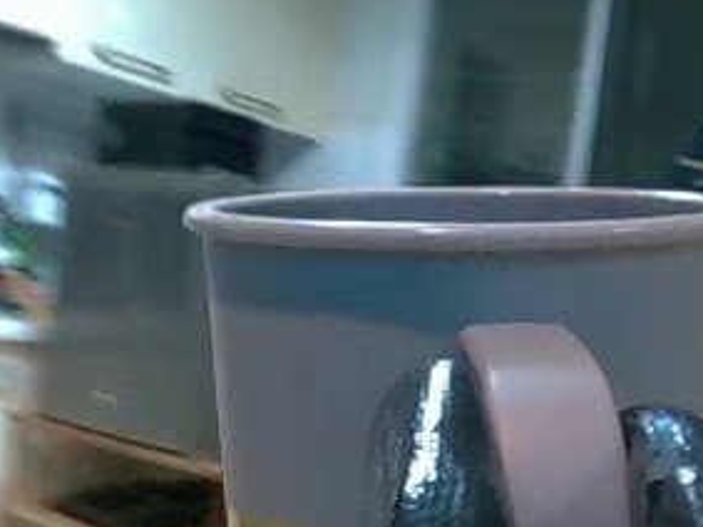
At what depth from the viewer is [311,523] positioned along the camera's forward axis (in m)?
0.131

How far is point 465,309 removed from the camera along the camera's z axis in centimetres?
11.6

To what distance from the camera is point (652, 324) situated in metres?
0.124

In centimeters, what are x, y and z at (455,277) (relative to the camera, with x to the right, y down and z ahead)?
(1.2, 0.2, 11.6)

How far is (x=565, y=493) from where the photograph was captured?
7.7 cm

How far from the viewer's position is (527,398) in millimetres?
84

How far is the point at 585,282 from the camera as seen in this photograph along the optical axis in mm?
119

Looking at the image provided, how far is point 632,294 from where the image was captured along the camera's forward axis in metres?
0.122

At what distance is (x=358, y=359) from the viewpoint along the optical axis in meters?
0.122

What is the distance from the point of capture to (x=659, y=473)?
7.5cm
